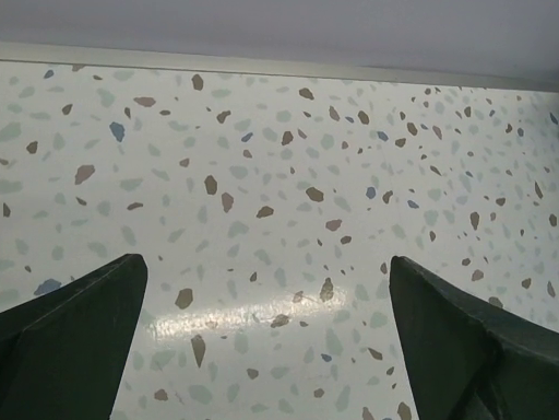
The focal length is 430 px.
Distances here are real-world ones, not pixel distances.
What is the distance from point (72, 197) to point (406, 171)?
1.201 ft

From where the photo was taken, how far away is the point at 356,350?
1.379 ft

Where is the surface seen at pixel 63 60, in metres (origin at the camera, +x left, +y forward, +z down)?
(0.216, 0.423, -0.149)

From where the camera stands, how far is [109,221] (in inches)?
15.05

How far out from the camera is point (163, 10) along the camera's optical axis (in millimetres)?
419

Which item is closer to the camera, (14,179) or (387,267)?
(14,179)

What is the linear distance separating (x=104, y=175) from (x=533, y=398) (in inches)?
15.38

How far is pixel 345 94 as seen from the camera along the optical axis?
1.710 ft

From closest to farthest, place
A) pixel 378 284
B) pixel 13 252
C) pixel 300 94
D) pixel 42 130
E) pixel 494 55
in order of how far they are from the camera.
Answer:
pixel 13 252, pixel 42 130, pixel 378 284, pixel 300 94, pixel 494 55

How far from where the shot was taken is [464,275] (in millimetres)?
493

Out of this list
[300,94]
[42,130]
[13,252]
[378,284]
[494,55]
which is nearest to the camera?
[13,252]

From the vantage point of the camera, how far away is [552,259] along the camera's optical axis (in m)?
0.55

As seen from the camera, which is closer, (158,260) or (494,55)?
(158,260)

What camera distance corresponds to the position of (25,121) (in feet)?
1.26

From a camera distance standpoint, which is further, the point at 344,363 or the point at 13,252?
the point at 344,363

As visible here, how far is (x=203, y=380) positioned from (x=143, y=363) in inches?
2.04

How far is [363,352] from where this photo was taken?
0.42 meters

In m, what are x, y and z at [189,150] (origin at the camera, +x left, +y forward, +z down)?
(0.091, 0.429, -0.060)

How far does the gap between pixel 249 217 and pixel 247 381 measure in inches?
5.95

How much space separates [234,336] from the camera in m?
0.39

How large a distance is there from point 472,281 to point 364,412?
0.20 meters

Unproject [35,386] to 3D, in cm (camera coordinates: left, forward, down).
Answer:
(4.8, 8.5, 3.4)

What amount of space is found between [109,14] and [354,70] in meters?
0.30
